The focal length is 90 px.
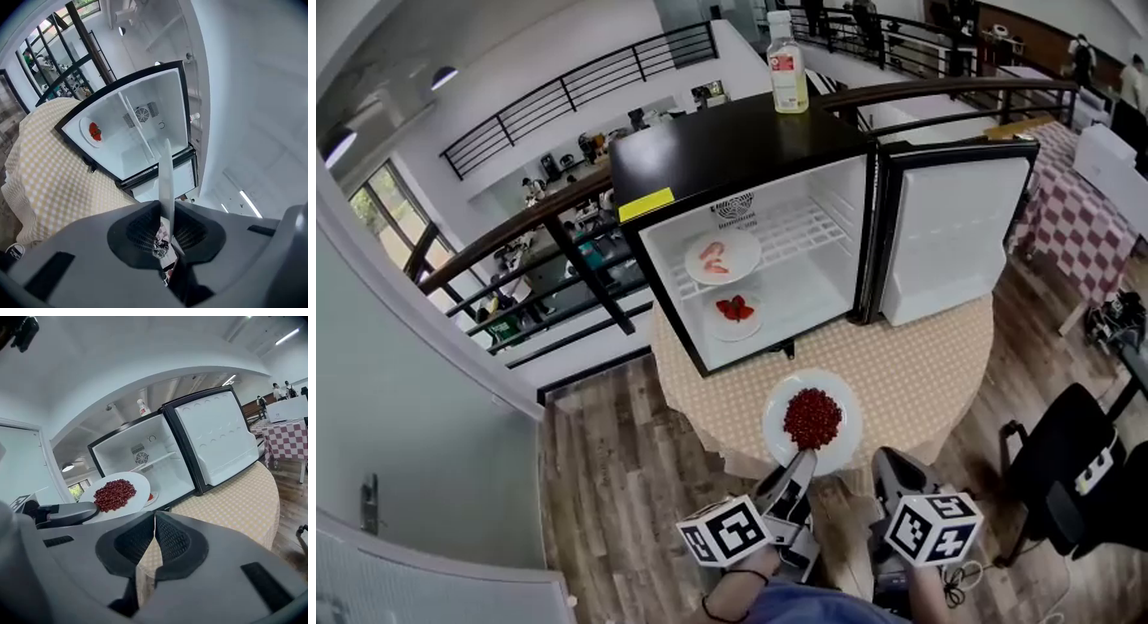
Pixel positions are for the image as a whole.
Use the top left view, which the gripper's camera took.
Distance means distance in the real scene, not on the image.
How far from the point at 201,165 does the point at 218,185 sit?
2.580 m

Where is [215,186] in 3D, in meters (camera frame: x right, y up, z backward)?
(3.471, -1.901, -4.365)

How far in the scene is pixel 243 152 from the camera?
202.7cm

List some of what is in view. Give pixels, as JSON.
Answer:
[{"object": "plate", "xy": [166, 180]}]

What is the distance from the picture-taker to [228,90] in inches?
41.32

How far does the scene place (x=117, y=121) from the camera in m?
0.481

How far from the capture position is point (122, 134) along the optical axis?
21.16 inches

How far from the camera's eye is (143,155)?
54.5 cm

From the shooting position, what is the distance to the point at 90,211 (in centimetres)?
25.3

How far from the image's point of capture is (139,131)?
375 millimetres

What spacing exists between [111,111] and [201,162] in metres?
2.842

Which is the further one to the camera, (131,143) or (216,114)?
(216,114)

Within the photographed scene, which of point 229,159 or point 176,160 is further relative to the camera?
point 229,159

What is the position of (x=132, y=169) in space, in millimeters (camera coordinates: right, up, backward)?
(-121, -90, -505)

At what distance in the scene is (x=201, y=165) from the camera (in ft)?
8.807

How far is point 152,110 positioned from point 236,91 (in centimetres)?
182.9

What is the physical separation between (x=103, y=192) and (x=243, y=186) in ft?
13.959

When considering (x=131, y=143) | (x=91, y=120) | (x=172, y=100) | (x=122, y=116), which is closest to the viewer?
(x=172, y=100)
